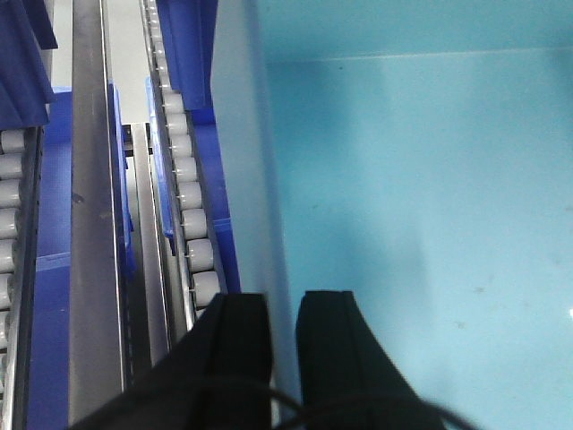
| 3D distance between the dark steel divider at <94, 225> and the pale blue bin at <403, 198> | 10.7 inches |
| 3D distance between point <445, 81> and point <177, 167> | 12.1 inches |
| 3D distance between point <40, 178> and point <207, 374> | 19.0 inches |
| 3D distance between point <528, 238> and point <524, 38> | 4.2 inches |
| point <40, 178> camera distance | 19.3 inches |
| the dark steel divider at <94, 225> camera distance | 14.9 inches |
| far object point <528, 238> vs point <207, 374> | point <528, 238> |
